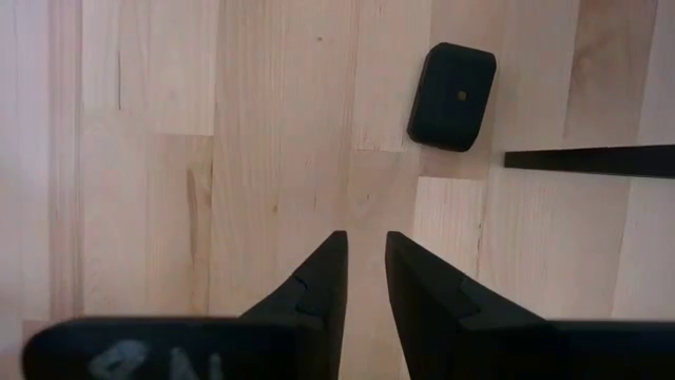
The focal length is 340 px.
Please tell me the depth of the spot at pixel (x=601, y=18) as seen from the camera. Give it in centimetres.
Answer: ~21.9 cm
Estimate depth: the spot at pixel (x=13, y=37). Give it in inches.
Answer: ~9.2 in
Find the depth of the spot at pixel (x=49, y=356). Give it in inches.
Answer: ~1.3 in
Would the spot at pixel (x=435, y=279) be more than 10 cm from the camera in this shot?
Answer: no
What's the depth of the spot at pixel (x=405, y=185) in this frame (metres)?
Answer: ~0.234 m
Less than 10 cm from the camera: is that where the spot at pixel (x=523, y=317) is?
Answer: yes
